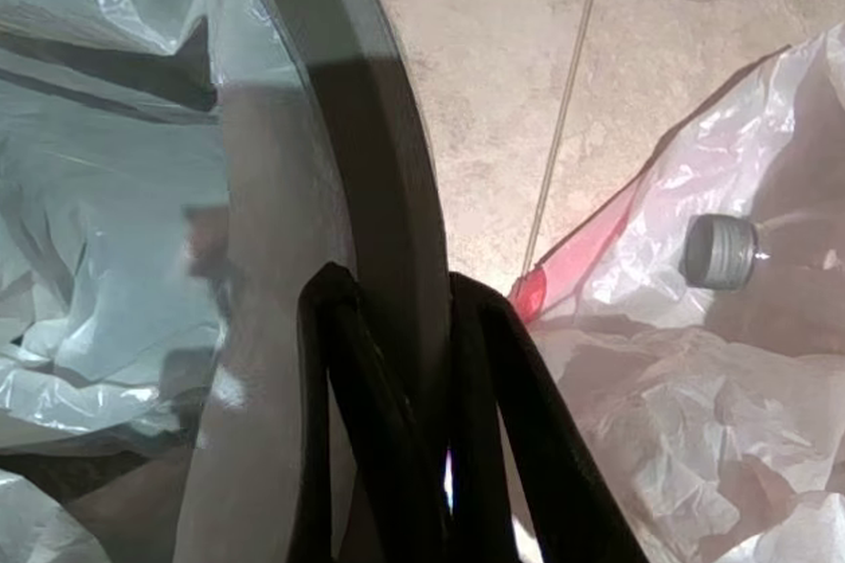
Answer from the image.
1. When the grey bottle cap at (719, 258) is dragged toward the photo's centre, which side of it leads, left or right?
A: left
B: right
A
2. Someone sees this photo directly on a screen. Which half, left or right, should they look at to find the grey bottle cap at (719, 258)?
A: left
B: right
B
